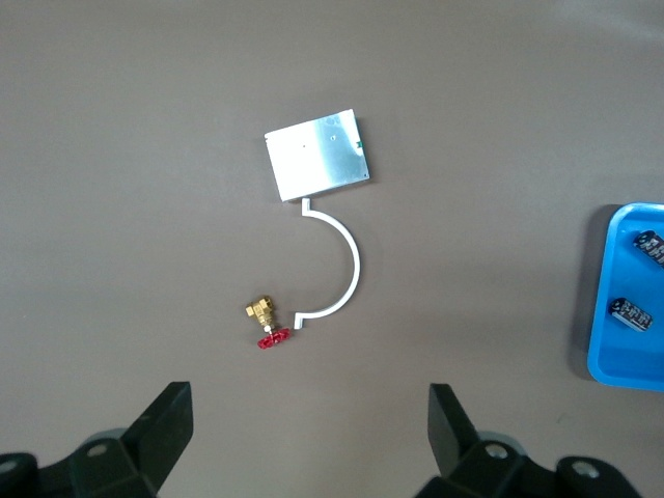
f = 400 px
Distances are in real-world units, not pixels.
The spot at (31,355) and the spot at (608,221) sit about 94.0 cm from each other.
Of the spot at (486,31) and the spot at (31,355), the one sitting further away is the spot at (31,355).
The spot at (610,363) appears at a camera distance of 58.9 cm.
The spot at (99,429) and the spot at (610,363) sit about 82.5 cm from each other.
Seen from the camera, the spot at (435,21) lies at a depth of 57.0 cm.
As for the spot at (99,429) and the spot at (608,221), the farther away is the spot at (99,429).
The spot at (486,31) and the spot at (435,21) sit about 7.3 cm from each other.
